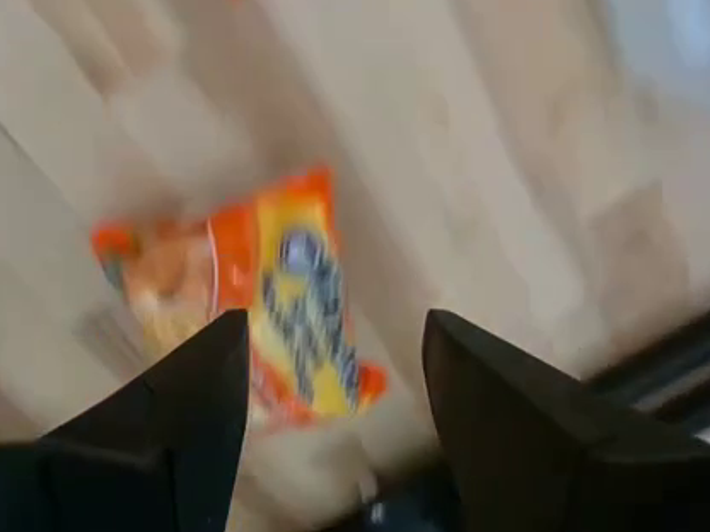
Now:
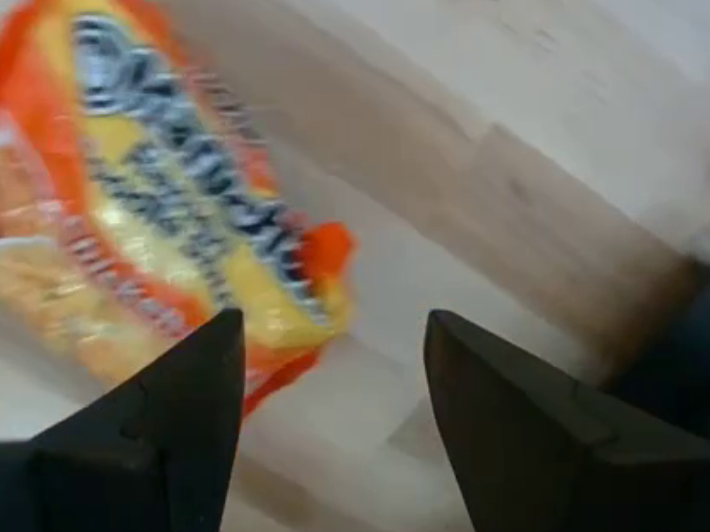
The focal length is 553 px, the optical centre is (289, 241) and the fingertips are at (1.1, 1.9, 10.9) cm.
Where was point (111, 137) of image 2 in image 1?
[285, 285]
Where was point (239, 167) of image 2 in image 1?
[343, 325]
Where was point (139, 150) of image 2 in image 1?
[298, 299]
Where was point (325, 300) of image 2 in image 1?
[359, 405]
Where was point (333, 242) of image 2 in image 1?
[375, 380]
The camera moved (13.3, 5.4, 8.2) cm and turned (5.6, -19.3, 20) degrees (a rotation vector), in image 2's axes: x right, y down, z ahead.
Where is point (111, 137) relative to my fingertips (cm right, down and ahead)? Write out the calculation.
Same point in image 1: (285, 285)
Lens distortion: small
Without the rotation = (285, 285) rotated by (-5.6, 19.3, -20) degrees = (502, 308)
Shift in x = 502 - 111 = 391 px
Pixels from centre = 502 - 289 = 213 px
Depth = (focal length * move right - pixels from centre * move ahead) / shift = (553 * 13.3 - 213 * 8.2) / 391 = (7354.9 - 1746.6) / 391 = 5608.3 / 391 = 14.3 cm
Right of the camera = (x - centre x) * depth / focal length = (111 - 289) * 14.3 / 553 = -4.6 cm
Down from the camera = (y - centre y) * depth / focal length = (137 - 241) * 14.3 / 553 = -2.7 cm
Offset = (right, down, depth) - fingertips = (-4.6, -2.7, 14.3) - (1.1, 1.9, 10.9) = (-5.7, -4.6, 3.4) cm
Between the fingers? no
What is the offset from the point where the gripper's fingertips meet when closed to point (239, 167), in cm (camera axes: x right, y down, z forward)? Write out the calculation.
Same point in image 1: (343, 325)
Lens distortion: small
Without the rotation = (343, 325) rotated by (-5.6, 19.3, -20) degrees = (585, 331)
Shift in x = 585 - 239 = 346 px
Pixels from centre = 585 - 289 = 296 px
Depth = (focal length * move right - pixels from centre * move ahead) / shift = (553 * 13.3 - 296 * 8.2) / 346 = (7354.9 - 2427.2) / 346 = 4927.7 / 346 = 14.2 cm
Right of the camera = (x - centre x) * depth / focal length = (239 - 289) * 14.2 / 553 = -1.3 cm
Down from the camera = (y - centre y) * depth / focal length = (167 - 241) * 14.2 / 553 = -1.9 cm
Offset = (right, down, depth) - fingertips = (-1.3, -1.9, 14.2) - (1.1, 1.9, 10.9) = (-2.4, -3.8, 3.3) cm
Between the fingers? no
